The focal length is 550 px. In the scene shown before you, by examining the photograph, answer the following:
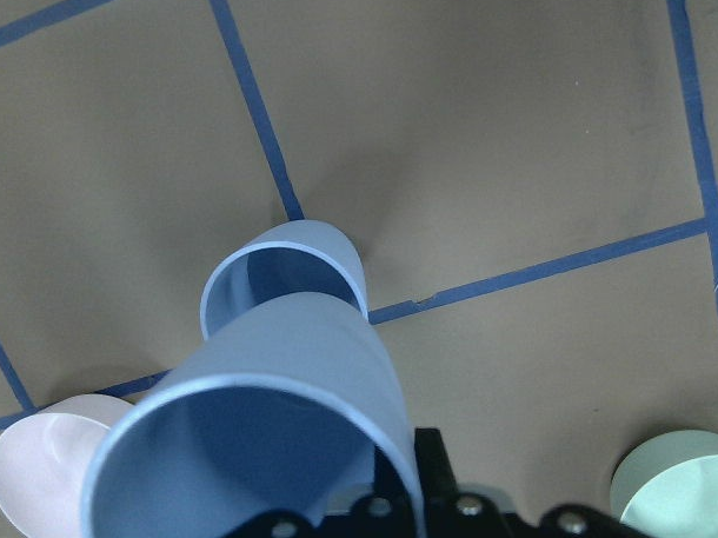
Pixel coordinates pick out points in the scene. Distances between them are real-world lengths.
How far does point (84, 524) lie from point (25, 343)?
0.313m

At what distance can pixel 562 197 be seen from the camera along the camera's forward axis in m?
0.330

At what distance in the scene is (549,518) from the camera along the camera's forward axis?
10.7 centimetres

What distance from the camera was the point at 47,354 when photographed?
1.278ft

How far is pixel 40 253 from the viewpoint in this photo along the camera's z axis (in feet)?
1.203

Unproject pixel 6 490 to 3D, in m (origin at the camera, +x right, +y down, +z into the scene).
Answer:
(-0.246, 0.154, 0.384)

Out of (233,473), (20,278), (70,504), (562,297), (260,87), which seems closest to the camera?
(233,473)

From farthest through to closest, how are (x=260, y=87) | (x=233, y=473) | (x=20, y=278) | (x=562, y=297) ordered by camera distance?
(x=20, y=278)
(x=562, y=297)
(x=260, y=87)
(x=233, y=473)

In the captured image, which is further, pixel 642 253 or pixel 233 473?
pixel 642 253

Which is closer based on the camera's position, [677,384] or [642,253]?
[642,253]

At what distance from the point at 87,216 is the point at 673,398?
1.331 feet

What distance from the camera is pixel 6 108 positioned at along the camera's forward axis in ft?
1.113

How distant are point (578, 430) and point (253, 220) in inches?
10.33

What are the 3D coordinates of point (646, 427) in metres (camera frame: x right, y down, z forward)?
(0.197, 0.109, 0.373)

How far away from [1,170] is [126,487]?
296 mm

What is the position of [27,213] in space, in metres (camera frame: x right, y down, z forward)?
(-0.216, -0.036, 0.359)

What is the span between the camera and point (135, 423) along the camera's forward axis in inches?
5.36

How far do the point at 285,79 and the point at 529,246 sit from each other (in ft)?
0.589

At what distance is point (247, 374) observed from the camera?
11.9 cm

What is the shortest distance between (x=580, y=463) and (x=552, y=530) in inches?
12.49

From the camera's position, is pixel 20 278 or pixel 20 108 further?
pixel 20 278

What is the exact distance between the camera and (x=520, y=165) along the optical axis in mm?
326

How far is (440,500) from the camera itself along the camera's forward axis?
0.118 meters
